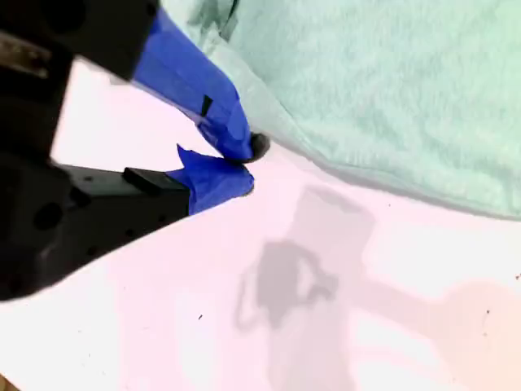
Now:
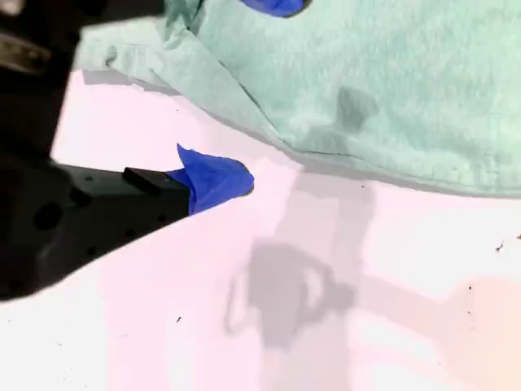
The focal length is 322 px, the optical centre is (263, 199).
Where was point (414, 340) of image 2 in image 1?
[419, 346]
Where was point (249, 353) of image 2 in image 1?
[257, 348]
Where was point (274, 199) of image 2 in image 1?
[286, 202]
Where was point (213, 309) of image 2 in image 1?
[222, 306]
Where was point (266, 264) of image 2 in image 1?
[276, 265]
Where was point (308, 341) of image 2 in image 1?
[315, 341]
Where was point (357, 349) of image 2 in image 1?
[364, 351]
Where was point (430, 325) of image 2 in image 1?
[435, 333]
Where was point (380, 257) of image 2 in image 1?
[389, 266]
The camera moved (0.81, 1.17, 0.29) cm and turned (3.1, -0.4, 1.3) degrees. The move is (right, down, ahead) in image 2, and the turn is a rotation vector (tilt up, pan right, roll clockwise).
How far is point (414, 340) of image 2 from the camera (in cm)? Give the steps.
Same point in image 1: (419, 346)
Lens distortion: small
With the camera's turn undone = (419, 346) rotated by (-3.1, 0.4, -1.3) degrees = (430, 364)
Shift in y = 364 − 340 = 24 px
Pixels from centre = 364 − 199 = 165 px
Depth = (focal length × move down − pixels from centre × move ahead) ÷ shift = (322 × 1.17 − 165 × 0.29) ÷ 24 = (376.74 − 47.85) ÷ 24 = 328.89 ÷ 24 = 13.7 cm
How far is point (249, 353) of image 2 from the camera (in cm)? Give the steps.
Same point in image 1: (257, 348)
Lens distortion: small
With the camera's turn undone = (257, 348) rotated by (-3.1, 0.4, -1.3) degrees = (263, 370)
Shift in y = 370 − 353 = 17 px
Pixels from centre = 370 − 199 = 171 px
Depth = (focal length × move down − pixels from centre × move ahead) ÷ shift = (322 × 1.17 − 171 × 0.29) ÷ 17 = (376.74 − 49.59) ÷ 17 = 327.15 ÷ 17 = 19.2 cm
